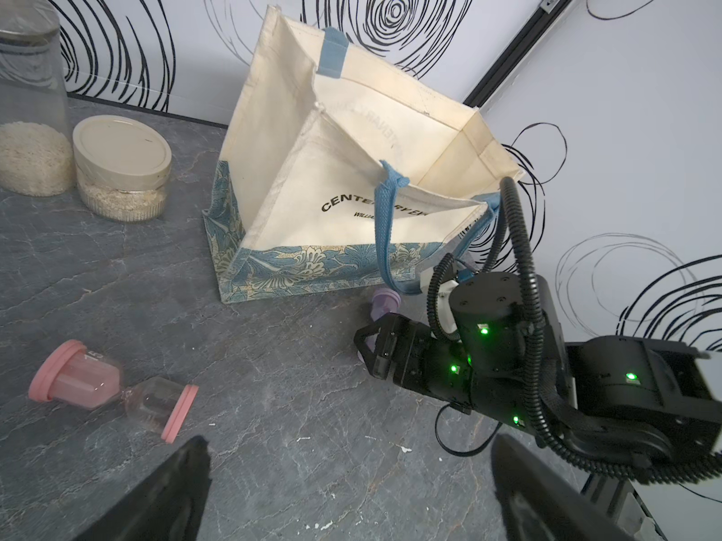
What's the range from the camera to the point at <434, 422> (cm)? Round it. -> 42
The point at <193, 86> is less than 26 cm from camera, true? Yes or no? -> No
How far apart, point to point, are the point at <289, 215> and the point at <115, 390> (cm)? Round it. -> 19
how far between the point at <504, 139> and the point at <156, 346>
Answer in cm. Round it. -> 77
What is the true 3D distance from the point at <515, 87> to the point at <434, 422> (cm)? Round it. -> 68
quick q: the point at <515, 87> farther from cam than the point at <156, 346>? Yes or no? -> Yes
